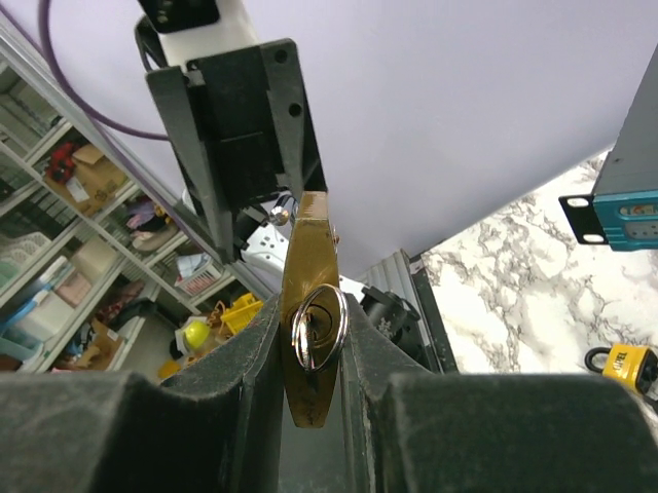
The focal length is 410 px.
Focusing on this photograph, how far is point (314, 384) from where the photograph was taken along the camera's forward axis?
0.390 ft

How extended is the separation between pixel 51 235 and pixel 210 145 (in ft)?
8.66

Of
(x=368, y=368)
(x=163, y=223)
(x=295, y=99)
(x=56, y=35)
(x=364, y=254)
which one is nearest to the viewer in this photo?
(x=368, y=368)

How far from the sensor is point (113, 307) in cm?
259.1

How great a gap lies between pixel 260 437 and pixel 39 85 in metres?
0.78

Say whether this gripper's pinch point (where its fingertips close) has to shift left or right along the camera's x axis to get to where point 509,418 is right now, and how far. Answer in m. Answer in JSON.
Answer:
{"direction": "right", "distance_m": 0.020}

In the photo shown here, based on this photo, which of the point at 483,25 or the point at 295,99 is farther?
the point at 483,25

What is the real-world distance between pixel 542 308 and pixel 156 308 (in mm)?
2637

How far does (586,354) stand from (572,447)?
539mm

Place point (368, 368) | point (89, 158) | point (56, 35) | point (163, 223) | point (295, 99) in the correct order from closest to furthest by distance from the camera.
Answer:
point (368, 368) → point (295, 99) → point (56, 35) → point (89, 158) → point (163, 223)

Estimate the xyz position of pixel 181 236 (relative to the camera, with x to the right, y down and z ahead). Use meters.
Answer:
(-0.883, -0.070, 2.369)

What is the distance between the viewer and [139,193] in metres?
2.35

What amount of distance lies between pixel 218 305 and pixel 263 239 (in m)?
1.97

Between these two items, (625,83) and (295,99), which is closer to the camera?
(295,99)

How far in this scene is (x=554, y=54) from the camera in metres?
0.68

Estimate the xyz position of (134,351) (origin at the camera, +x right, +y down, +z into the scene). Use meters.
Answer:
(-1.314, 0.686, 2.667)

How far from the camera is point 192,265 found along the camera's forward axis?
249.0 centimetres

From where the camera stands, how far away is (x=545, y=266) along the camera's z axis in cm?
61.9

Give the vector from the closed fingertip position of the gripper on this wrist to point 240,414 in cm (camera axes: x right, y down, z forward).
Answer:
(-1.0, 1.0, -7.8)

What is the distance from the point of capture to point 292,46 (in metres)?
0.24

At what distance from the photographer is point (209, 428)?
2.11 inches

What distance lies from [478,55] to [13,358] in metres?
2.25

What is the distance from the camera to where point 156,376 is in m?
2.72

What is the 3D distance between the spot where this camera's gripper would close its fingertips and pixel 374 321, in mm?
440

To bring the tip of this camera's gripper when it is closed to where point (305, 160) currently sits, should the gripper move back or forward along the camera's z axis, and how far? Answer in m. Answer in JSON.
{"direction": "forward", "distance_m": 0.107}

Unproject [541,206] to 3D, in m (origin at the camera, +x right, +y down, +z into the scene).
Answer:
(0.374, -0.075, 0.715)
